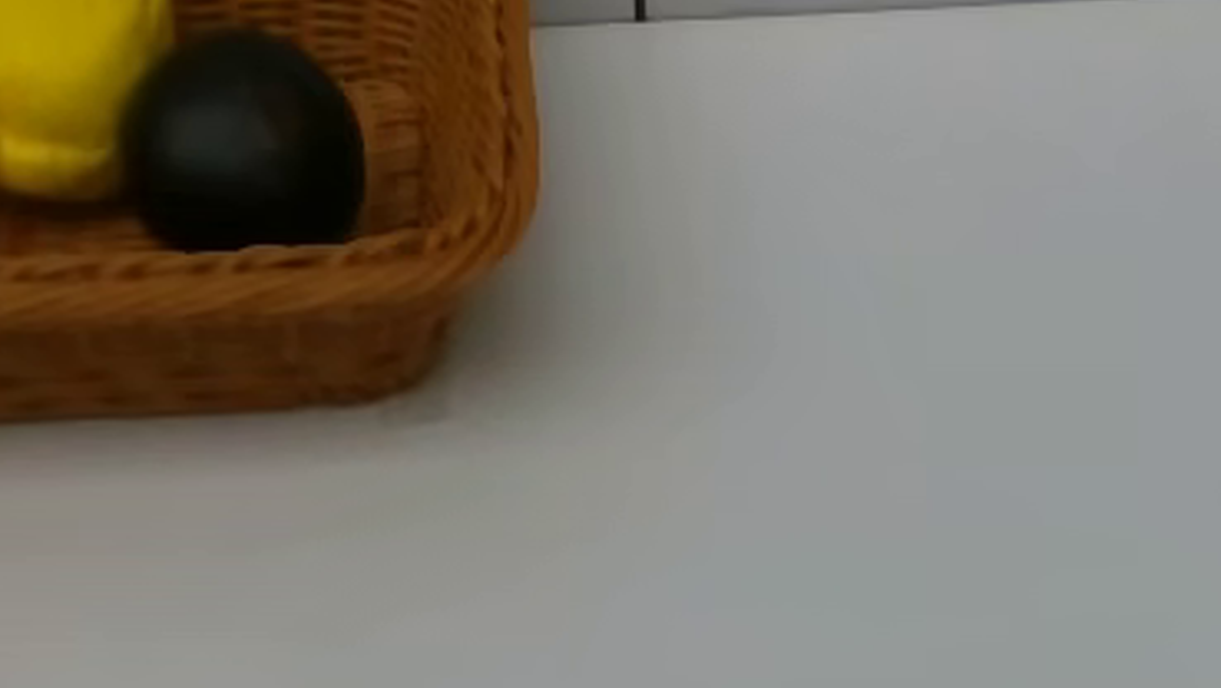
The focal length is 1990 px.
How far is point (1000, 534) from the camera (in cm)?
50.0
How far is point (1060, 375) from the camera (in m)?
0.540
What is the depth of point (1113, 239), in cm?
57.9
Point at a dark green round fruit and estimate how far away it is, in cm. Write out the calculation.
Position in the image: (239, 147)
Opposite edges: (124, 140), (362, 140)
Apparent span = 362 - 124 = 238 px
Physical span ≈ 6.1 cm
Distance from the camera = focal length * physical span / apparent span = 1990 * 6.1 / 238 = 51.0 cm
